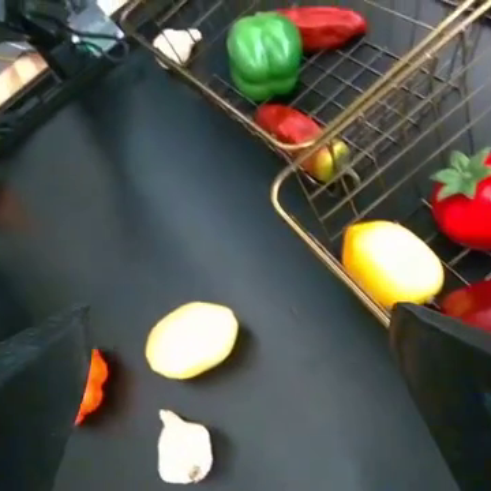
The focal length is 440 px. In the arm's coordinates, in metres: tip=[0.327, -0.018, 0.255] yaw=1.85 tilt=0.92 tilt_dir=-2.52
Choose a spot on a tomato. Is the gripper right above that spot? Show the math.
Tomato: at (490, 198)
Going straight down, the gripper lands at: (371, 427)
Gap right in the picture ≈ 0.106 m
Gap up in the picture ≈ 0.133 m
Picture right, in the arm's axes = (cos(yaw), sin(yaw)) = (cos(1.85), sin(1.85)) = (-0.276, 0.961)
Picture up, in the arm's axes = (-sin(yaw), cos(yaw)) = (-0.961, -0.276)
Move = gap right × picture right + gap up × picture up = 0.106 × (-0.276, 0.961) + 0.133 × (-0.961, -0.276) = (-0.157, 0.065) m
Target = tip + move = (0.327, -0.018) + (-0.157, 0.065) = (0.170, 0.047) m
Distance to move = √((-0.157)² + 0.065²) = 0.170 m
Lined up (within 0.02 m)? 0.170 ≥ 0.02, so no
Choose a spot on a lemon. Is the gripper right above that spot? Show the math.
Lemon: at (392, 263)
Going straight down, the gripper lands at: (371, 427)
Gap right in the picture ≈ 0.037 m
Gap up in the picture ≈ 0.099 m
Picture right, in the arm's axes = (cos(yaw), sin(yaw)) = (cos(1.85), sin(1.85)) = (-0.276, 0.961)
Picture up, in the arm's axes = (-sin(yaw), cos(yaw)) = (-0.961, -0.276)
Move = gap right × picture right + gap up × picture up = 0.037 × (-0.276, 0.961) + 0.099 × (-0.961, -0.276) = (-0.105, 0.008) m
Target = tip + move = (0.327, -0.018) + (-0.105, 0.008) = (0.222, -0.010) m
Distance to move = √((-0.105)² + 0.008²) = 0.105 m
Lined up (within 0.02 m)? 0.105 ≥ 0.02, so no
